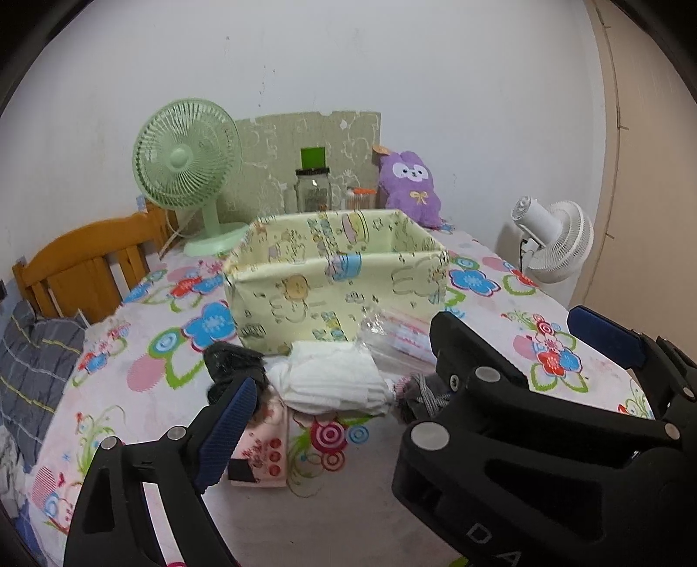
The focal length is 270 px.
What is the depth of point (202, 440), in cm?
6.6
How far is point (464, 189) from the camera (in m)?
0.704
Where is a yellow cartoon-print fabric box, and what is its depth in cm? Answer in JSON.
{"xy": [303, 276], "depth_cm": 20.5}
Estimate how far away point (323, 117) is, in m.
0.540
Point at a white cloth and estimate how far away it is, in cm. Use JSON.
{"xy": [320, 378], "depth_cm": 16.1}
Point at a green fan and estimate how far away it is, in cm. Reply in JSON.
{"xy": [187, 152], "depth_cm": 33.6}
